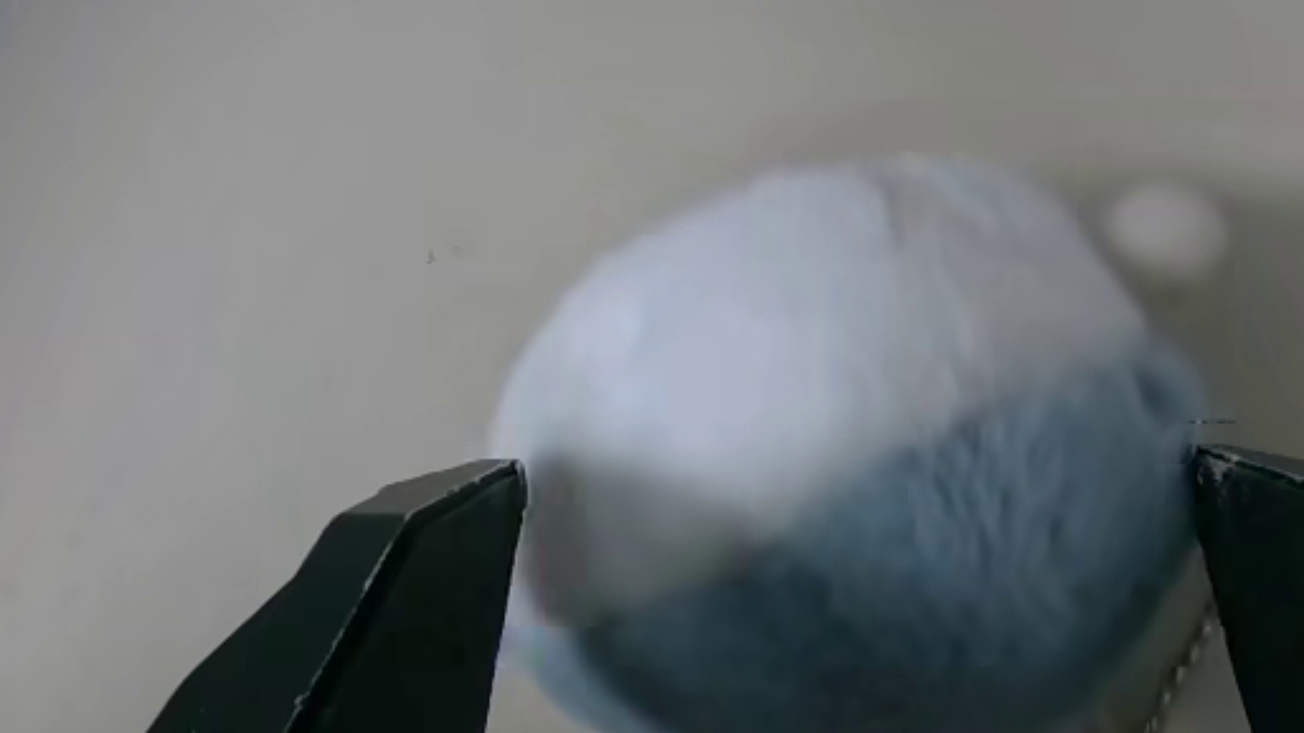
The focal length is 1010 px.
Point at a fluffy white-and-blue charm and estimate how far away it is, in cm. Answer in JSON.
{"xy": [846, 434], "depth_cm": 8.5}
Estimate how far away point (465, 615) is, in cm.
8.5
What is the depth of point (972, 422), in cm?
8.6
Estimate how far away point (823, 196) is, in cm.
9.9
